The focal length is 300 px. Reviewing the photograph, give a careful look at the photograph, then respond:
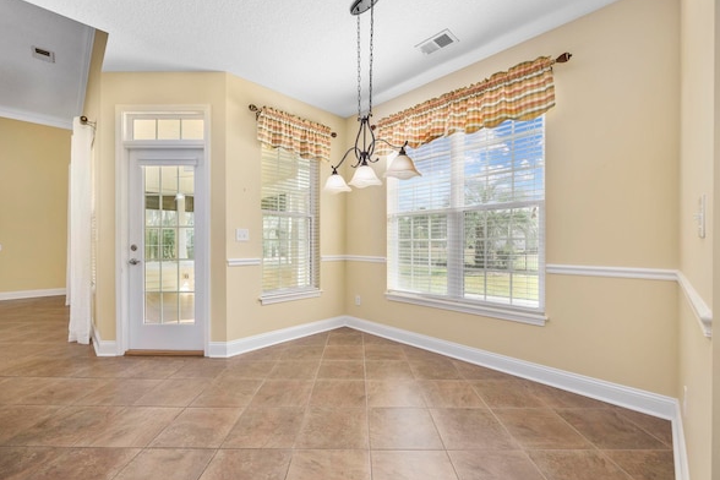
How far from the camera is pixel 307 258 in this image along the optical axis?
375 centimetres

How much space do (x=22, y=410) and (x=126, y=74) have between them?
2.91m

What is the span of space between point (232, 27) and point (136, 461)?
291 centimetres

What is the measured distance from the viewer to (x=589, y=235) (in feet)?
7.26

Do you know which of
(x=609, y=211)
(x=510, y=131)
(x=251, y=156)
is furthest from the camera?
(x=251, y=156)

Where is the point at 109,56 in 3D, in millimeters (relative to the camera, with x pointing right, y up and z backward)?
(-2245, 1632, -2637)

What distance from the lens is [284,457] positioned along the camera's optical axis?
1.52 m

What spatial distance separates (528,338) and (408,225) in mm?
1563

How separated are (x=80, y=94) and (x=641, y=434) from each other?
7.03 meters

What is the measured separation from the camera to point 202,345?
2.90 m

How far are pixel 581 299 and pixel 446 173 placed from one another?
157 cm

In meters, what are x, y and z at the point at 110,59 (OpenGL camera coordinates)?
(-2.27, 1.63, -2.68)

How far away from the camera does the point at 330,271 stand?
386 centimetres

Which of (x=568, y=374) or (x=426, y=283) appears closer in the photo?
(x=568, y=374)

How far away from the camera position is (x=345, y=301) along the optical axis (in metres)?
4.01

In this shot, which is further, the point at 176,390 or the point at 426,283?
the point at 426,283

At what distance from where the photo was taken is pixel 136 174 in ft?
9.45

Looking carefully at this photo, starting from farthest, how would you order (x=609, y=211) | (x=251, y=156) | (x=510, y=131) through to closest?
(x=251, y=156) → (x=510, y=131) → (x=609, y=211)

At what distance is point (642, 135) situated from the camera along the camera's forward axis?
202cm

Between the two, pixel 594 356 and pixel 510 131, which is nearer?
pixel 594 356

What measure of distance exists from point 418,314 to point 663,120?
2371 millimetres

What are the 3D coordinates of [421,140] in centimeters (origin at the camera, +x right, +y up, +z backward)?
(62, 101, -310)

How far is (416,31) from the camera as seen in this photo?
243 cm
